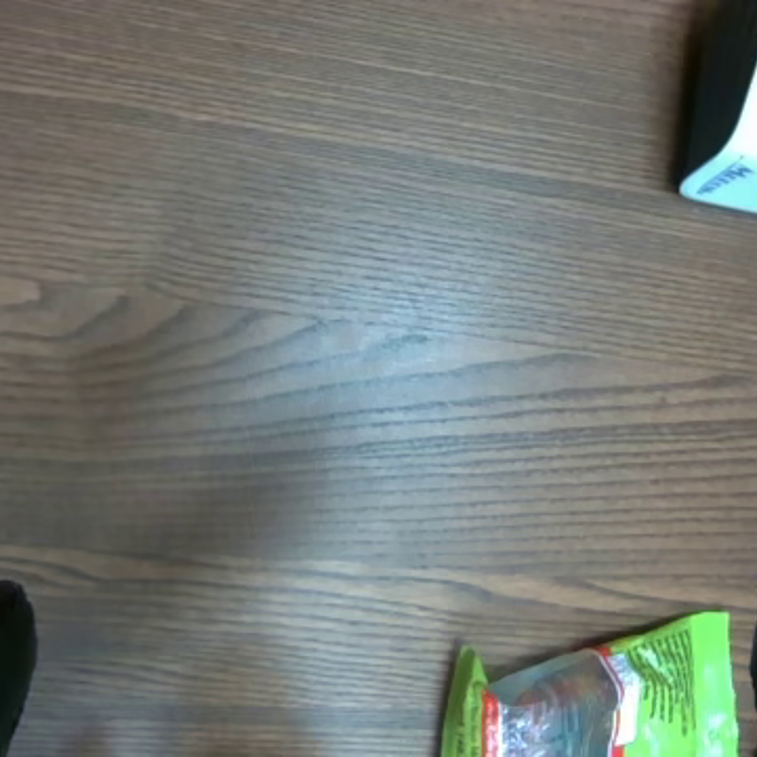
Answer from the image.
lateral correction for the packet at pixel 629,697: right
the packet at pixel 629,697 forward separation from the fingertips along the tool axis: 17.2 cm
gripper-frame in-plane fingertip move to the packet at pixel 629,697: 12.7 cm to the right, then 22.8 cm down
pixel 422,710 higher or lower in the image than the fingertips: lower
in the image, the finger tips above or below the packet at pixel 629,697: above
